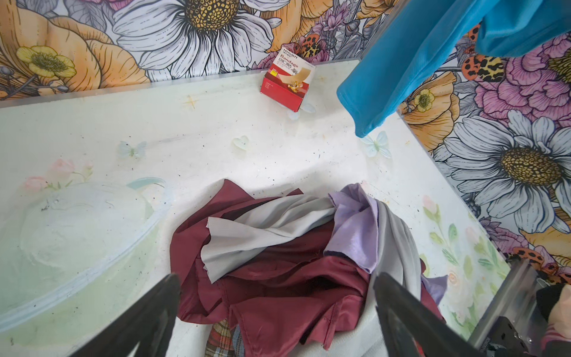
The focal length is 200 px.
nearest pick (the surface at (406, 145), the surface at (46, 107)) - The surface at (46, 107)
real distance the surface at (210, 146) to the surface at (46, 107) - 273 mm
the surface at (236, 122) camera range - 443 mm
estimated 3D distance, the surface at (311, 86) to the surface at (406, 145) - 322 mm
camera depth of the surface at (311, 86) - 567 mm
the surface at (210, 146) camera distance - 401 mm
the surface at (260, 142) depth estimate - 440 mm
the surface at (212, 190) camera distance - 368 mm
